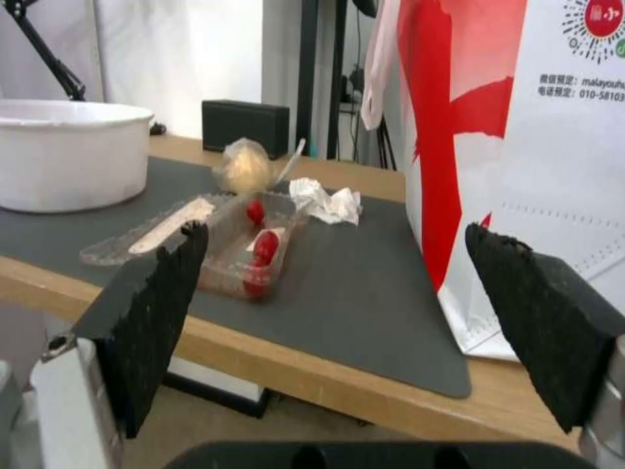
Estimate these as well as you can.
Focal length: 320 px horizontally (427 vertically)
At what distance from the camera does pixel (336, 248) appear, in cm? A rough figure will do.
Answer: 40
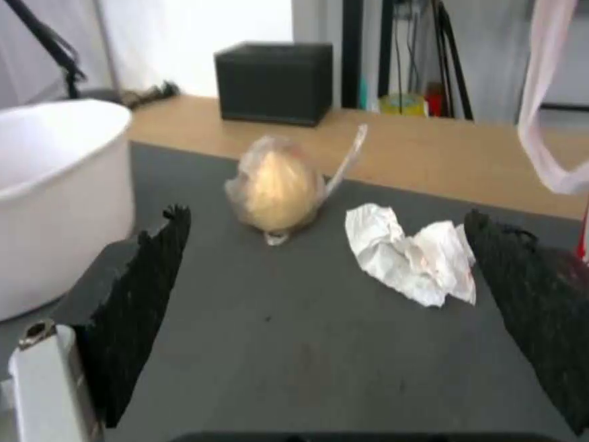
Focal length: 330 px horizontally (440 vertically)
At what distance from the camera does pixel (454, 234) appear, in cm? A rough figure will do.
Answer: 29
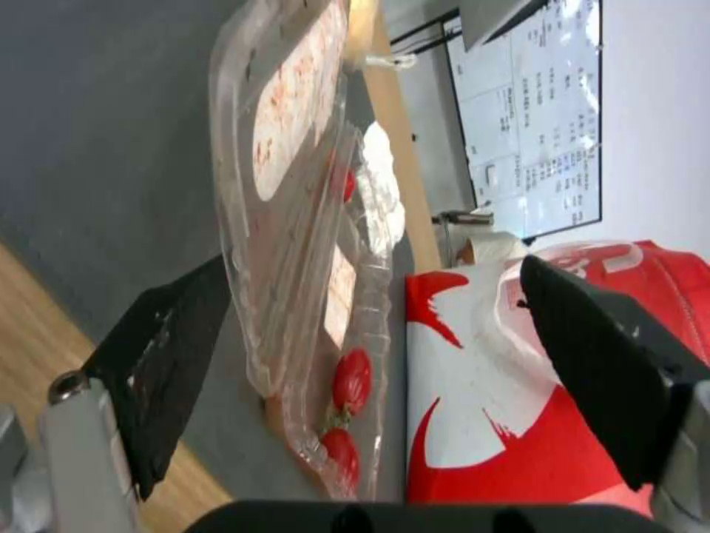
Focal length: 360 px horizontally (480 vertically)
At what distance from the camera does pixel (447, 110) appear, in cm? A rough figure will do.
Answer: 312
